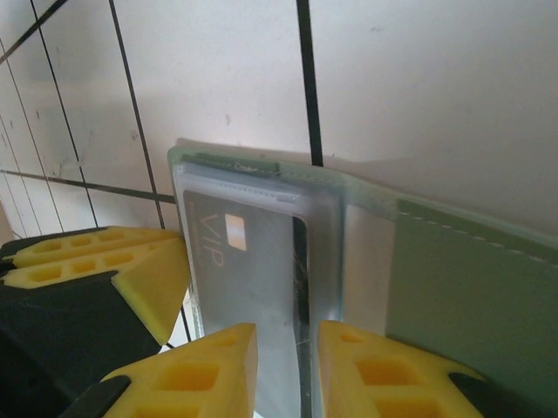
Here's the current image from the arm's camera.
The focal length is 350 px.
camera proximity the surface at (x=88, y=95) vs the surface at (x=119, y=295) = surface at (x=119, y=295)
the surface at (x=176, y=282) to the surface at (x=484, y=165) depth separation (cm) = 7.4
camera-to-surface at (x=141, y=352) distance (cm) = 12.5
